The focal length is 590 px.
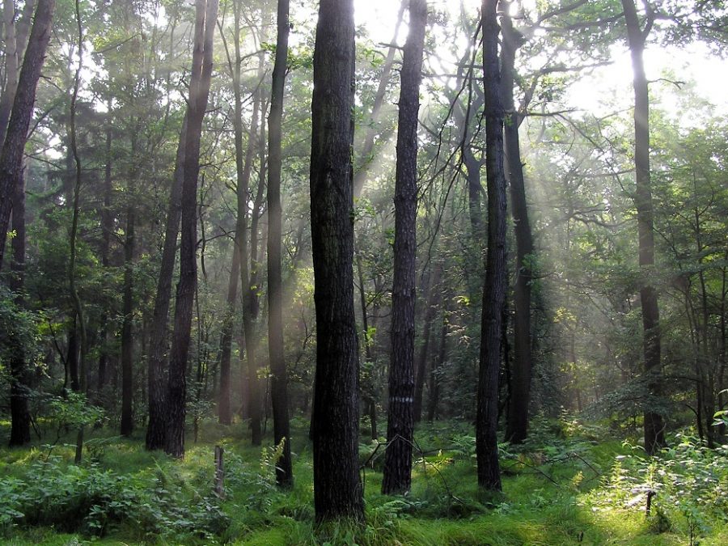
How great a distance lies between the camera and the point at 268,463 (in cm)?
845

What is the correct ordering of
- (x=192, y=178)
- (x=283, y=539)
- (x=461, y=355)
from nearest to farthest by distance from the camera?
1. (x=283, y=539)
2. (x=192, y=178)
3. (x=461, y=355)

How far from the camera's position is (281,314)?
32.1ft

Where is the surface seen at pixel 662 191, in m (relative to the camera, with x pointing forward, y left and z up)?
(11.19, -5.71, 1.56)

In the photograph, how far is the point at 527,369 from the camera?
13.5m

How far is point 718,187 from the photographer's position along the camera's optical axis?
10626 mm

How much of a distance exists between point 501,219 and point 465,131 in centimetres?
128

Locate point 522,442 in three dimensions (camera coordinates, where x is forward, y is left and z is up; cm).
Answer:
(1332, -358, -384)

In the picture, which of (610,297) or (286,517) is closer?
(286,517)

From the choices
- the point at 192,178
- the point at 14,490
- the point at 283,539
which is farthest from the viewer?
the point at 192,178

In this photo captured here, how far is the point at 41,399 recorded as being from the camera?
17.3 m

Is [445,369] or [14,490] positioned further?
[445,369]

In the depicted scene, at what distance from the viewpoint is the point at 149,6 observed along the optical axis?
20.0 meters

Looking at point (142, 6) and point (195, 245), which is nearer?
point (195, 245)

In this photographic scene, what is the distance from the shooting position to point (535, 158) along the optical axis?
35466mm

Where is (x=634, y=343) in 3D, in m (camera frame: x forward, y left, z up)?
(12.30, -5.69, -1.48)

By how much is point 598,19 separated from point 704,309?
8.12 m

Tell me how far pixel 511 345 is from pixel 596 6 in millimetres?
9207

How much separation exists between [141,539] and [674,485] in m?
5.28

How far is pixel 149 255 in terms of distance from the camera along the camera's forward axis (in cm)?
2212

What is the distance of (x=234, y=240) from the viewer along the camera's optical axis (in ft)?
70.3

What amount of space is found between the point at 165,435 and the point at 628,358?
33.8ft

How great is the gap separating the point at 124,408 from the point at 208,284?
10.2 meters
